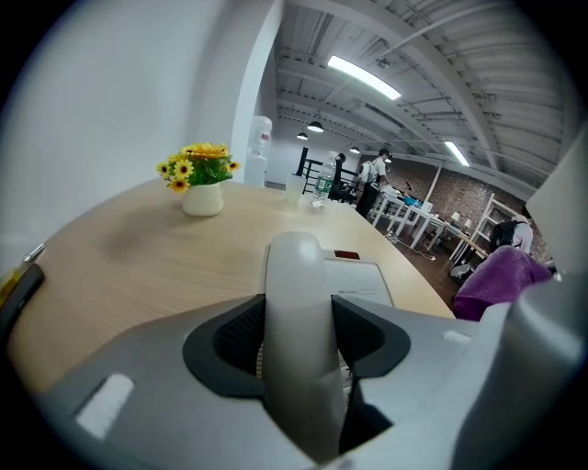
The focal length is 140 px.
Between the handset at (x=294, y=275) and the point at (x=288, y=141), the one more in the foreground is the handset at (x=294, y=275).
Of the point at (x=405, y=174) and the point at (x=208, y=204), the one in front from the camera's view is the point at (x=208, y=204).
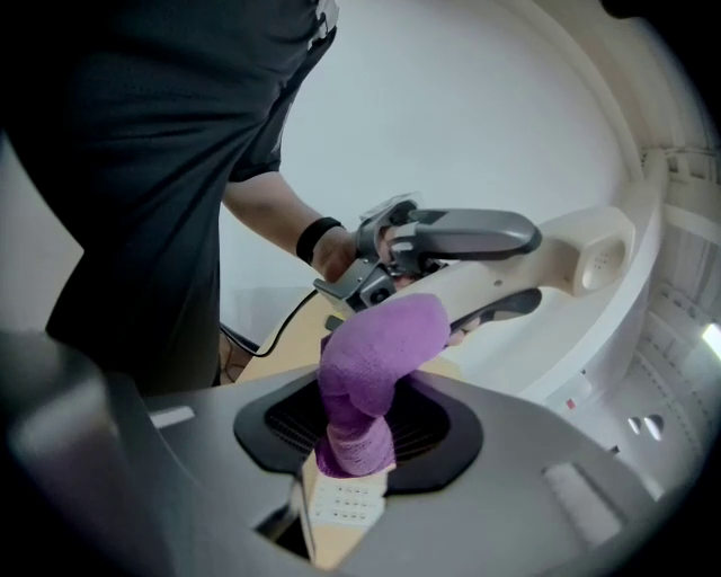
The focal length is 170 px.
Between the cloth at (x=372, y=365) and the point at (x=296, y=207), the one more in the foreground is the cloth at (x=372, y=365).
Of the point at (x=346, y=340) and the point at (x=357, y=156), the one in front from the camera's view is the point at (x=346, y=340).
